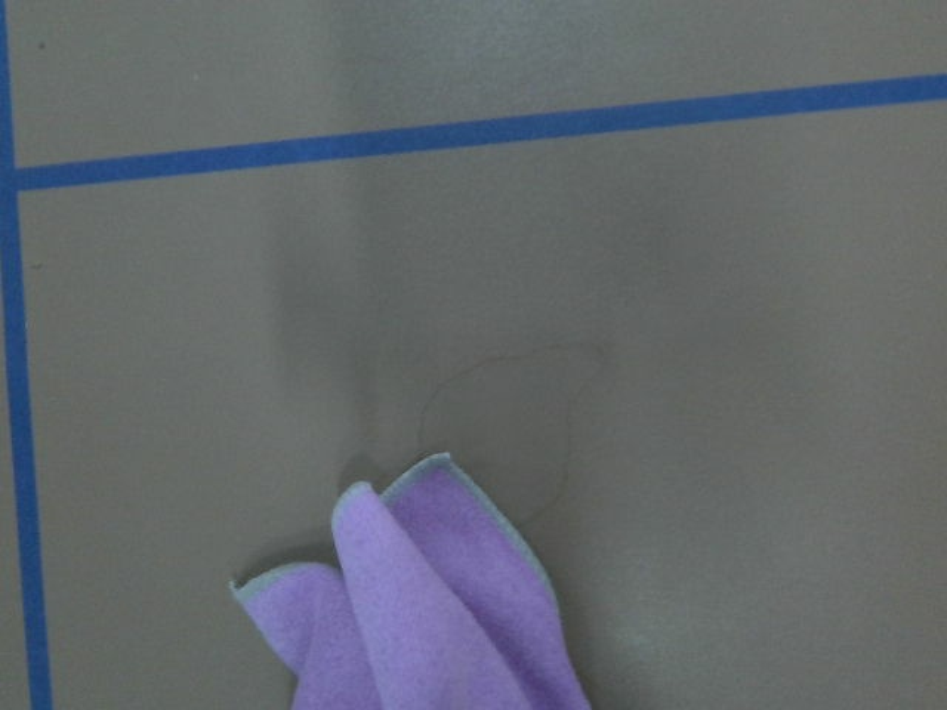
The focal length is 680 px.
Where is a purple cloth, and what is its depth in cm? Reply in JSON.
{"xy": [438, 614], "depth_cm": 23.5}
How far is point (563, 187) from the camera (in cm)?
27.5
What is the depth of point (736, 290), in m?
0.269
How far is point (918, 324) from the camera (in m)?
0.264
